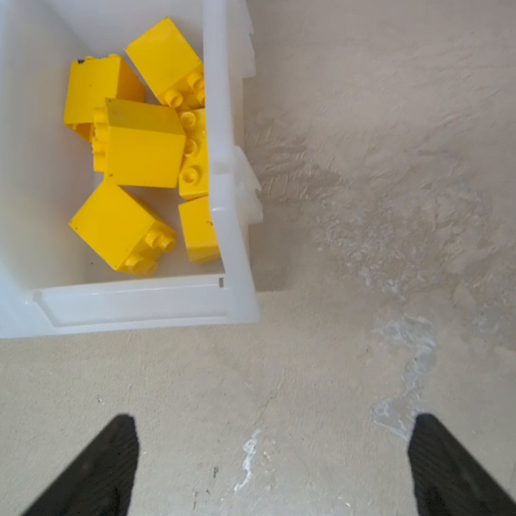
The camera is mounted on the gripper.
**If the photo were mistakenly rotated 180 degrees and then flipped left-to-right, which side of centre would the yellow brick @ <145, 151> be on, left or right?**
Left.

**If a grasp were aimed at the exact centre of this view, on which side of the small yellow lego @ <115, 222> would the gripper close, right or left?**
Right.

